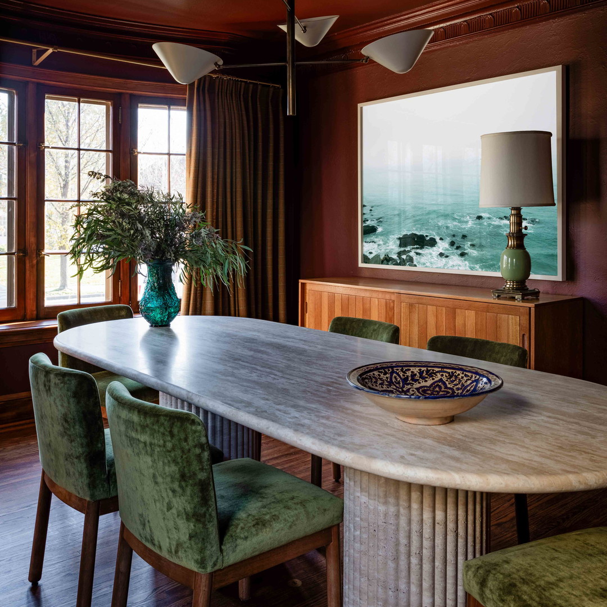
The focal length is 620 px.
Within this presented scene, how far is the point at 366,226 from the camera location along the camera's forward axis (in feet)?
15.5

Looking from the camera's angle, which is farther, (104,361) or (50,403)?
(104,361)

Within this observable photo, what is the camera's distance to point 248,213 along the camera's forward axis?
4.95 meters

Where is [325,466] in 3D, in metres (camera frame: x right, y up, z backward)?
(0.12, -0.89, -3.37)

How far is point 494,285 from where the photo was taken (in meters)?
3.90

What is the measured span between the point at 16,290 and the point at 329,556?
3.38m

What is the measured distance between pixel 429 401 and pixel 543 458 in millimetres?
271

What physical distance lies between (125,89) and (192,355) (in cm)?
296

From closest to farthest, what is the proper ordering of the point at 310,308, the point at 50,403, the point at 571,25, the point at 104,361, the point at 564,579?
the point at 564,579 → the point at 50,403 → the point at 104,361 → the point at 571,25 → the point at 310,308

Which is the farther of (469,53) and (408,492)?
(469,53)

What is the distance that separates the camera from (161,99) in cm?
473

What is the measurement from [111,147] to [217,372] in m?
3.08

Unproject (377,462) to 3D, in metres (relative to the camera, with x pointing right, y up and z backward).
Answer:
(0.15, -0.33, -1.30)

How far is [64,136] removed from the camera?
4.40 m

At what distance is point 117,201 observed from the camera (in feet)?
9.18

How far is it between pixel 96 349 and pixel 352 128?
3.09 meters

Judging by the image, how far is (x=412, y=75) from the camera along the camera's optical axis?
434cm

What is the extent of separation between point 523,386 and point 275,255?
3460mm

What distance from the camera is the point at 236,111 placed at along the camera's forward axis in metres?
4.85

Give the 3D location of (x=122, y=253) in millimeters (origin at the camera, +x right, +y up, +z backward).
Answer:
(-849, 236, -2902)

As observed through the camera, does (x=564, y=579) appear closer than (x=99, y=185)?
Yes

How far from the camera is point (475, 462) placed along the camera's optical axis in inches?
50.1

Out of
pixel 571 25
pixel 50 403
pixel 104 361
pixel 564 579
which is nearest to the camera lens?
pixel 564 579
